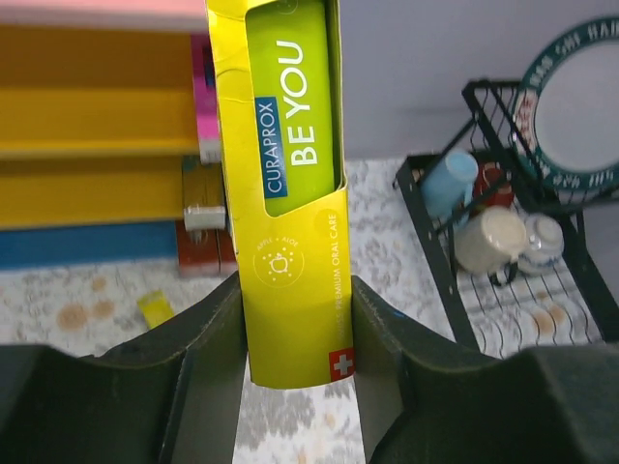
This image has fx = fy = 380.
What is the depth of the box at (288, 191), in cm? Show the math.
True size ≈ 3.8 cm
Edges: (228, 196), (345, 188)
Size in pixels = √((345 - 228)² + (196 - 188)²) = 117 px
Depth = focal length × true size / size in pixels = 380 × 3.8 / 117 = 12.3 cm
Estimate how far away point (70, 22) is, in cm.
23.5
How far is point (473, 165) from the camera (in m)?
0.607
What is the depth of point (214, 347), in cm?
9.2
